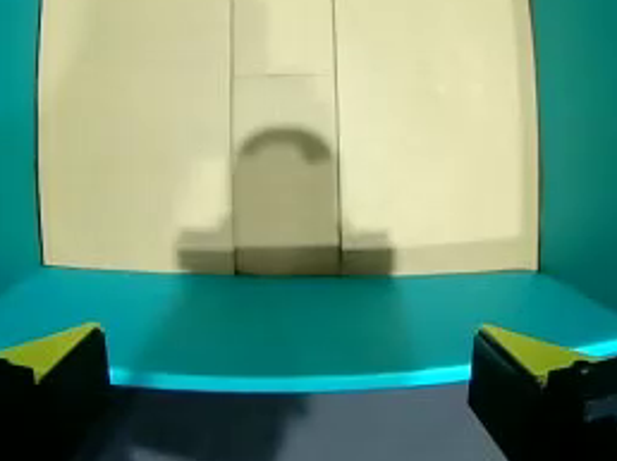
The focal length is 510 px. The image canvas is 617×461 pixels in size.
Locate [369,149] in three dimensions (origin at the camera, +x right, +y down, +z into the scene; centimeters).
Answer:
(4.0, -5.3, 32.6)

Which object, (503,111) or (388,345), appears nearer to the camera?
(388,345)

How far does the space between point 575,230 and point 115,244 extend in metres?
0.302

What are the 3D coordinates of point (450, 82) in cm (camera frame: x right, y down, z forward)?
(9.6, -9.8, 32.0)

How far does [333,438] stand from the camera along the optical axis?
1.195 feet

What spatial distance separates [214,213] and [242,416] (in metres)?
0.154

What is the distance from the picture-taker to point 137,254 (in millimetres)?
333

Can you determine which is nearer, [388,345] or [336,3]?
[388,345]

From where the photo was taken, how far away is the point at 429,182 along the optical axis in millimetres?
331

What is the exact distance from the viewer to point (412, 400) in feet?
1.183

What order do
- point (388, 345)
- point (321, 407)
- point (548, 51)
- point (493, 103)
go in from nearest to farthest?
point (388, 345), point (548, 51), point (493, 103), point (321, 407)

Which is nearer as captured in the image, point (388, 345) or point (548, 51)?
point (388, 345)

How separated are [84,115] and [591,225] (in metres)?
0.334

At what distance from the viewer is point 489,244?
33.9cm

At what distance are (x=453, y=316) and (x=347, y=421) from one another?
0.478ft

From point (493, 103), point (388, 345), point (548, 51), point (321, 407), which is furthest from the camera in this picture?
point (321, 407)

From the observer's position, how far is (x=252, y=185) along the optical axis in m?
0.327

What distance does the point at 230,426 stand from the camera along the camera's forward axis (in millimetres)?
361

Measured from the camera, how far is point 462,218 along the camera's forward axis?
0.335 meters

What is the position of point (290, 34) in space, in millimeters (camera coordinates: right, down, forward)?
(-12, -127, 312)

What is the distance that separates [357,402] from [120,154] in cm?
24.3

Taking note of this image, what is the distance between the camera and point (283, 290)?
31.2cm

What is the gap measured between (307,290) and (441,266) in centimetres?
9.6
